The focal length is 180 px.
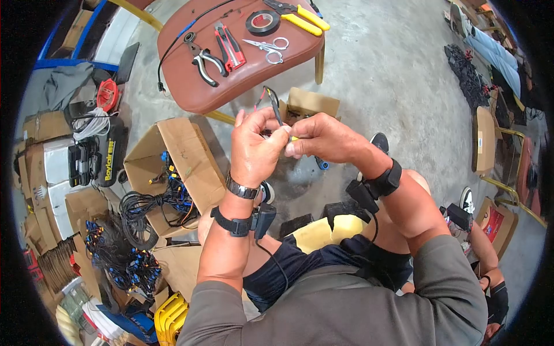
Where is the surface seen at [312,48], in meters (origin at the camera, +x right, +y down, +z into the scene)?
(0.061, -0.257, 0.286)

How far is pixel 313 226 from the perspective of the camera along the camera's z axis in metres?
0.58

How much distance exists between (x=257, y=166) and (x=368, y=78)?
0.72 metres

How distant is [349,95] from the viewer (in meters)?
0.68

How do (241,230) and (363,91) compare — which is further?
(363,91)

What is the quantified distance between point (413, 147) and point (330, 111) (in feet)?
1.61

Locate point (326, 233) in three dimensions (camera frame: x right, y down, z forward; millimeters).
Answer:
(145, 186, 539)

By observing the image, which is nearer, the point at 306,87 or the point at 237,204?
the point at 237,204

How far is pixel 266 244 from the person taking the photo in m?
0.42

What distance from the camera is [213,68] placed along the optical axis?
301 millimetres

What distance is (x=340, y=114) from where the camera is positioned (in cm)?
70.5

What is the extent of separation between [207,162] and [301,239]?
0.45 m

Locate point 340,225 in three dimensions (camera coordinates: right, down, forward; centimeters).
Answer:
(19.1, 16.1, 53.7)

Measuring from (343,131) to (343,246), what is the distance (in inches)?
14.33

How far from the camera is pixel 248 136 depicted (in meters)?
0.24

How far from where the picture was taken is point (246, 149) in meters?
0.24

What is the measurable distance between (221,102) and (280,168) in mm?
471

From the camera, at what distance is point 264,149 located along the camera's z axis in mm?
249

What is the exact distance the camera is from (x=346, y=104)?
694 mm

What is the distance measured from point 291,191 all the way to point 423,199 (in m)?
0.63

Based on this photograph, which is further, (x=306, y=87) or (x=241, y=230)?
(x=306, y=87)
